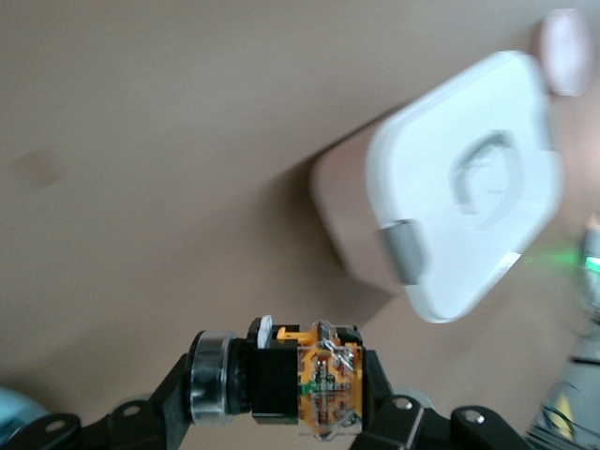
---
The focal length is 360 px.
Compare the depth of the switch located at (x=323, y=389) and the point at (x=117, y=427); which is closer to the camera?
the point at (x=117, y=427)
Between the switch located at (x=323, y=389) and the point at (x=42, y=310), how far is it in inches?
12.1 inches
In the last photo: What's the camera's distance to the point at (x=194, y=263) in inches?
15.6 inches
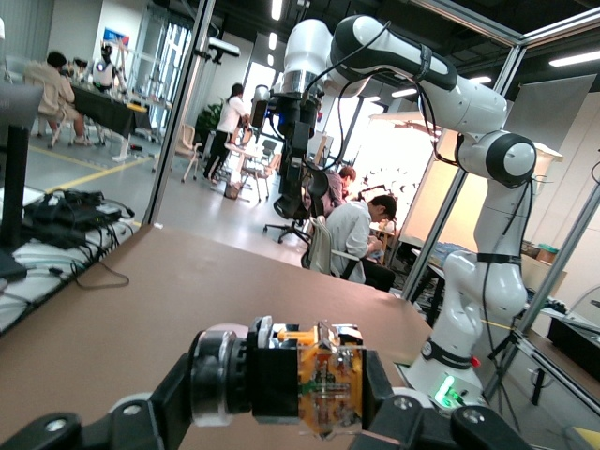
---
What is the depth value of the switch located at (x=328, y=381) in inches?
5.6 inches
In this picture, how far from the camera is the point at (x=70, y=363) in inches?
26.9 inches
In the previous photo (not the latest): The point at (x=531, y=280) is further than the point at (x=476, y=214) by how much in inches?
15.6 inches
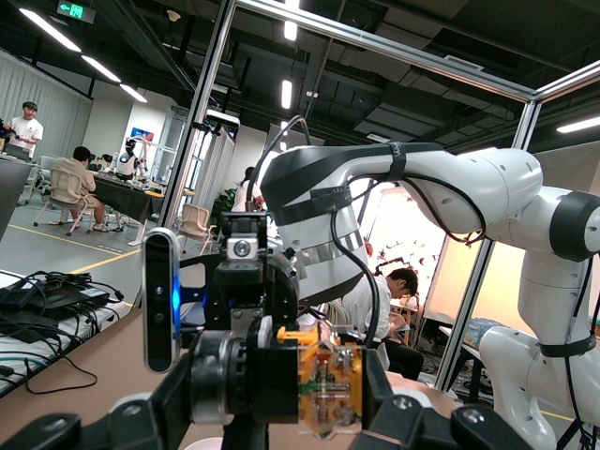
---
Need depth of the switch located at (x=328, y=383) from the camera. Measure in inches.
6.4 inches
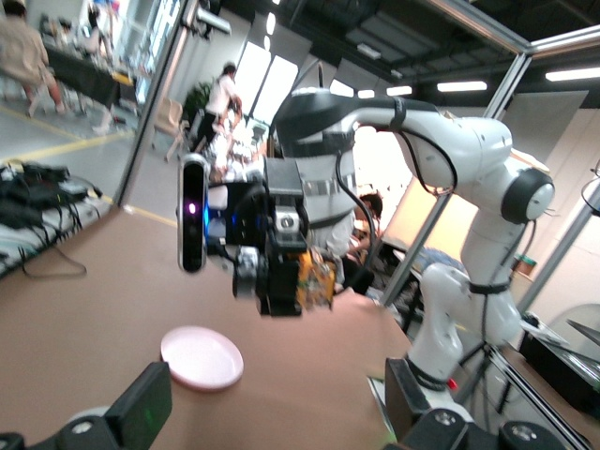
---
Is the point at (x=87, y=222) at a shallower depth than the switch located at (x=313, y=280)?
no
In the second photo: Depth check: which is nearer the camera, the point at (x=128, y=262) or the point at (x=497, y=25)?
the point at (x=128, y=262)
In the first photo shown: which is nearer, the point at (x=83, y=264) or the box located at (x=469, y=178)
the point at (x=83, y=264)
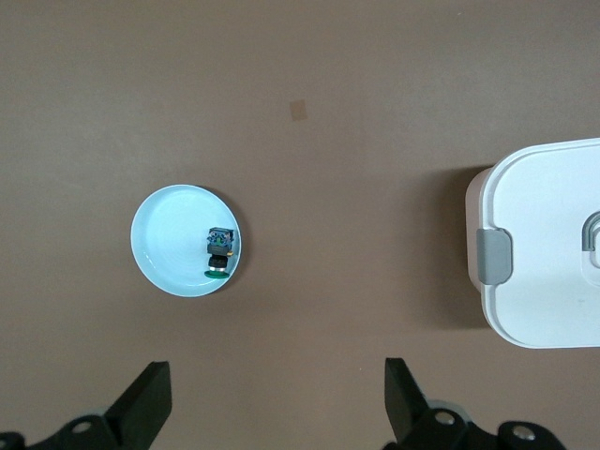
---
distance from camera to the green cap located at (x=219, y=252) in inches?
22.5 inches
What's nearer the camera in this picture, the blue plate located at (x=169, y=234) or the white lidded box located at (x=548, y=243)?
the white lidded box
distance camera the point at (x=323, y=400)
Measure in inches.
24.5 inches
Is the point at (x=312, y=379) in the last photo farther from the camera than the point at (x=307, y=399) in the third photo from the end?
yes
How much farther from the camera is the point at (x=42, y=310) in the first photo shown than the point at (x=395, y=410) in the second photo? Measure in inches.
8.4 inches
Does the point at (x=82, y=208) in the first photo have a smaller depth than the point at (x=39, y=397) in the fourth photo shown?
yes
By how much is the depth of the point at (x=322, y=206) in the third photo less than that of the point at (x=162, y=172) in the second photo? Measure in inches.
39.0 inches
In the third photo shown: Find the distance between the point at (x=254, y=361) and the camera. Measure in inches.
6.7 inches
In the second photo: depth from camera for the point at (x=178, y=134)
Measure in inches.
56.6 inches
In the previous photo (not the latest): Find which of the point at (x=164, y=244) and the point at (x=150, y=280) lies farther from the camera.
the point at (x=164, y=244)
